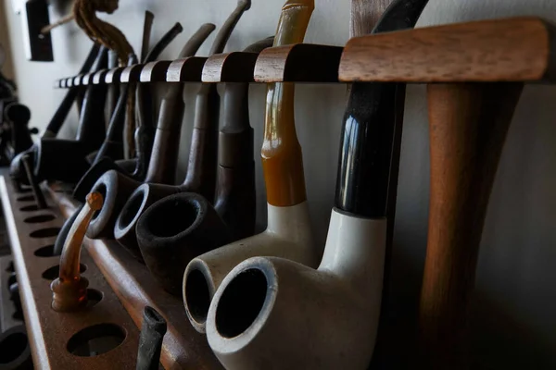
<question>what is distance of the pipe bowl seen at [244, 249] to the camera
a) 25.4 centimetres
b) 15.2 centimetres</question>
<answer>a</answer>
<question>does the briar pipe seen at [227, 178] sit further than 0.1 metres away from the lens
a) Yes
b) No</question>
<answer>a</answer>
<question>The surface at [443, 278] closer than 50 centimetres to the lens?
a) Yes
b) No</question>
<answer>a</answer>
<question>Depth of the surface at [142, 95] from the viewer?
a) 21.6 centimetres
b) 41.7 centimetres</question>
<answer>b</answer>
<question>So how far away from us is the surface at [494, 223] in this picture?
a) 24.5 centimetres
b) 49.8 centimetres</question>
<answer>a</answer>
